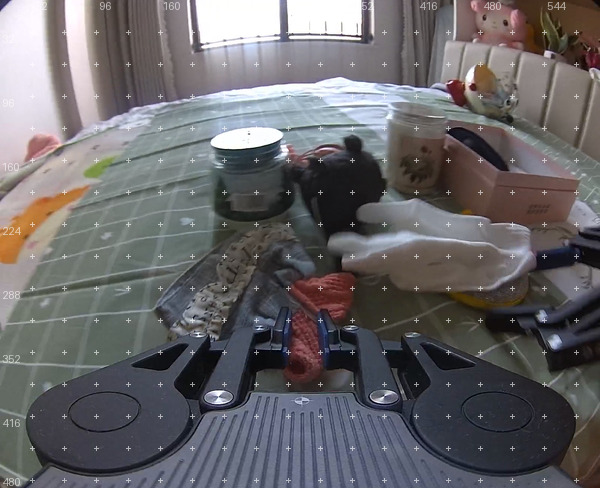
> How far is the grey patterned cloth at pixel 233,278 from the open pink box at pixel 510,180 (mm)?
280
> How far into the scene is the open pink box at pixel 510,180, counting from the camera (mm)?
227
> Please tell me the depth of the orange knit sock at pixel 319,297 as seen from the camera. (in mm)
179
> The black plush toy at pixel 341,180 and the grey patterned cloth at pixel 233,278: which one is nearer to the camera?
grey patterned cloth
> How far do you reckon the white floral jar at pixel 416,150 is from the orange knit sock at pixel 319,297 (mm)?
214
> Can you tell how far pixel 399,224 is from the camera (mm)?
221
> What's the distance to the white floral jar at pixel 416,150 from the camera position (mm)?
286
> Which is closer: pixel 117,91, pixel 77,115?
pixel 77,115
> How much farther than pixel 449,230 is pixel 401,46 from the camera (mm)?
1556
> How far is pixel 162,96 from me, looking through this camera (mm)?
1633
